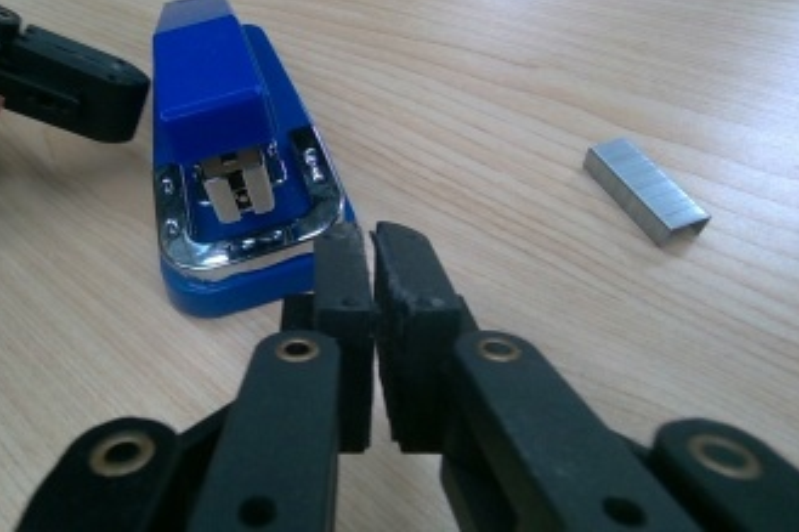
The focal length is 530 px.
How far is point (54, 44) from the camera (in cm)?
16.2
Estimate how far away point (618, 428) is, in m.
0.116
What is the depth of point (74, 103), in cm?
16.0
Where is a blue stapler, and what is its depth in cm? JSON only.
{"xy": [248, 190], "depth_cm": 12.8}
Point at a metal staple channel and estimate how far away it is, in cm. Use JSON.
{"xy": [659, 207], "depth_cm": 14.4}
